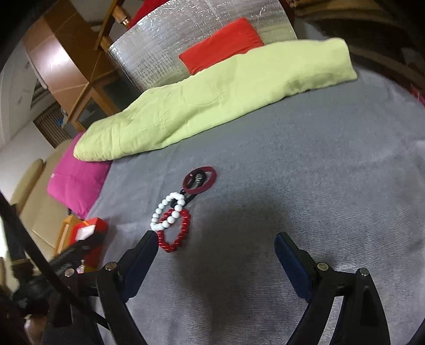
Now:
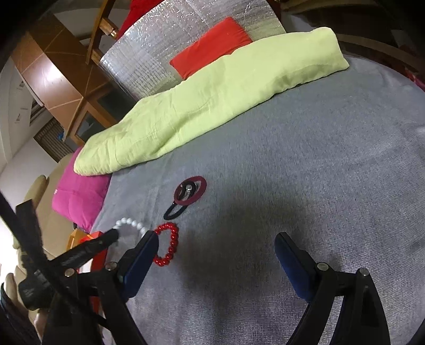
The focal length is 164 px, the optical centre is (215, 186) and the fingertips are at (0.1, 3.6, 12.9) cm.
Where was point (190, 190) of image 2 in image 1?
[199, 179]
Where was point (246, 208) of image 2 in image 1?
[258, 198]
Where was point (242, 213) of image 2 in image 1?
[254, 203]
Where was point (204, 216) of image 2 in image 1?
[214, 205]
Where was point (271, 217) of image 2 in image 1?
[283, 208]
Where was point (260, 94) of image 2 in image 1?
[271, 95]
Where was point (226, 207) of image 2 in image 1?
[238, 197]
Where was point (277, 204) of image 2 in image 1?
[289, 196]
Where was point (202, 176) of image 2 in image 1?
[211, 167]
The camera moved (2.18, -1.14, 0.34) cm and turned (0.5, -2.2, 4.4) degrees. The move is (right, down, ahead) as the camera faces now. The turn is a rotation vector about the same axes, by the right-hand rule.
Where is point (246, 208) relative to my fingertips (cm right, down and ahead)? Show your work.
Match in image 1: (258, 198)
Lens distortion: small
Corrected for the turn = (258, 198) rotated by (-0.5, 2.2, -4.4) degrees = (266, 196)
Parallax in x = 266 - 246 = 20 px
Pixels from centre = 266 - 215 = 51 px
Depth = (focal length * move right - pixels from centre * move ahead) / parallax = (164 * 2.18 - 51 * 0.34) / 20 = (357.52 - 17.34) / 20 = 340.18 / 20 = 17.0 cm
Right of the camera = (x - centre x) * depth / focal length = (246 - 215) * 17.0 / 164 = 3.2 cm
Down from the camera = (y - centre y) * depth / focal length = (208 - 186) * 17.0 / 164 = 2.3 cm
From the fingertips = (right, down, depth) - fingertips = (3.2, 2.3, 17.0) - (0.1, 3.6, 12.9) = (3.1, -1.3, 4.1) cm
Between the fingers? no
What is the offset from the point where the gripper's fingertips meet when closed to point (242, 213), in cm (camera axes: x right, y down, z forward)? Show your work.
Match in image 1: (254, 203)
Lens distortion: small
Corrected for the turn = (254, 203) rotated by (-0.5, 2.2, -4.4) degrees = (262, 201)
Parallax in x = 262 - 242 = 20 px
Pixels from centre = 262 - 215 = 47 px
Depth = (focal length * move right - pixels from centre * move ahead) / parallax = (164 * 2.18 - 47 * 0.34) / 20 = (357.52 - 15.98) / 20 = 341.54 / 20 = 17.1 cm
Right of the camera = (x - centre x) * depth / focal length = (242 - 215) * 17.1 / 164 = 2.8 cm
Down from the camera = (y - centre y) * depth / focal length = (213 - 186) * 17.1 / 164 = 2.8 cm
From the fingertips = (right, down, depth) - fingertips = (2.8, 2.8, 17.1) - (0.1, 3.6, 12.9) = (2.7, -0.8, 4.2) cm
Between the fingers? no
